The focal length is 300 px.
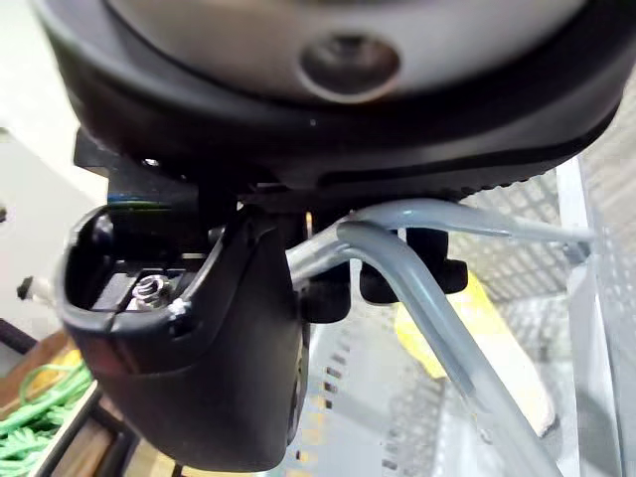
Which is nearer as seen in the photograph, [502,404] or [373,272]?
[502,404]

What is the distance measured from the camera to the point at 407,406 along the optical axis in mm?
315

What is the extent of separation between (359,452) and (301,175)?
0.955 feet

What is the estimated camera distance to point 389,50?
0.140 feet

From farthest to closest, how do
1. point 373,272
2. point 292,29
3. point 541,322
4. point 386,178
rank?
1. point 541,322
2. point 373,272
3. point 386,178
4. point 292,29

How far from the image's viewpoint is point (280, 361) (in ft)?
0.257

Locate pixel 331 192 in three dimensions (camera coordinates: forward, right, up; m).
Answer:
(0.074, 0.002, 0.013)

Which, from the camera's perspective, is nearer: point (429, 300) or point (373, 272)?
point (429, 300)

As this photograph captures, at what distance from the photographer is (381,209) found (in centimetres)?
8.6

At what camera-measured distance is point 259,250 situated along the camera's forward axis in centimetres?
6.6

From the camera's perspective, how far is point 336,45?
0.136 feet

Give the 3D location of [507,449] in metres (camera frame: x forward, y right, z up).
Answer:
(0.083, 0.051, -0.057)

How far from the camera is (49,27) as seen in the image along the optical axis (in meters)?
0.041

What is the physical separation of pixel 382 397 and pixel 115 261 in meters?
0.303

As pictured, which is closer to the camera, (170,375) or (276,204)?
(170,375)

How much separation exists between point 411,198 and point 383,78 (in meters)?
0.044

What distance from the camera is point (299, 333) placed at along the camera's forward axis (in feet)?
0.304

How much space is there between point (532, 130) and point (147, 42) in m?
0.065

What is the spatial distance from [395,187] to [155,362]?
0.060 meters

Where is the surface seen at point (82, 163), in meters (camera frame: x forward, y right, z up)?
(0.060, -0.048, 0.016)

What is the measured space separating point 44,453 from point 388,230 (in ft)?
1.628

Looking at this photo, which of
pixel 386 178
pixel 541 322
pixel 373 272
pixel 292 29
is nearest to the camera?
pixel 292 29

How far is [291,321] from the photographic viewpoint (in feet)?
0.279
